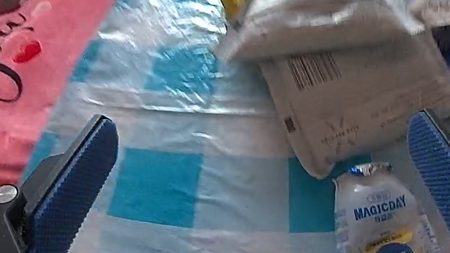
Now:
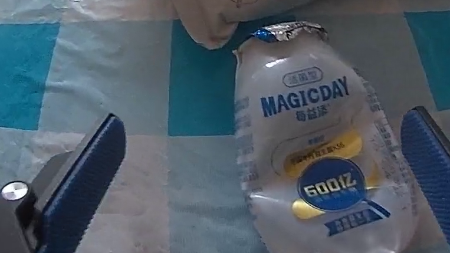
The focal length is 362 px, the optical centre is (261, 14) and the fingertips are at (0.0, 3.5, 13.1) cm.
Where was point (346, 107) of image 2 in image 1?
[404, 213]
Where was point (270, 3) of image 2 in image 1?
[357, 149]
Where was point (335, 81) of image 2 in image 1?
[397, 198]
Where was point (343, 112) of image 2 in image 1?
[402, 216]
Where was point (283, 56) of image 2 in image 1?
[366, 184]
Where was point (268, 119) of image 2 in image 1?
[358, 221]
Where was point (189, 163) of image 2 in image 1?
[303, 249]
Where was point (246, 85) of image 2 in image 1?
[343, 202]
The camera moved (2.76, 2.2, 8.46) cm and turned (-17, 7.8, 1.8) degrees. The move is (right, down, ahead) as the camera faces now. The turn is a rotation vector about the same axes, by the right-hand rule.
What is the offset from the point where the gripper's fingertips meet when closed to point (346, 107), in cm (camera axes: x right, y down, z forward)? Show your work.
Same point in image 1: (404, 213)
Lens distortion: too large to triangulate
Depth by eye ≈ 11.8 cm
Right of the camera = (x − centre x) × depth / focal length = (346 − 261) × 11.8 / 362 = 2.8 cm
Down from the camera = (y − centre y) × depth / focal length = (107 − 14) × 11.8 / 362 = 3.0 cm
Offset = (right, down, depth) − fingertips = (2.8, 3.0, 11.8) − (0.0, 3.5, 13.1) = (2.8, -0.5, -1.3) cm
Between the fingers? maybe
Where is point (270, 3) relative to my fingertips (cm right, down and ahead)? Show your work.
Same point in image 1: (357, 149)
Lens distortion: too large to triangulate
Depth by eye ≈ 14.7 cm
Right of the camera = (x − centre x) × depth / focal length = (270 − 261) × 14.7 / 362 = 0.4 cm
Down from the camera = (y − centre y) × depth / focal length = (3 − 14) × 14.7 / 362 = -0.4 cm
Offset = (right, down, depth) − fingertips = (0.4, -0.4, 14.7) − (0.0, 3.5, 13.1) = (0.4, -3.9, 1.6) cm
Between the fingers? no
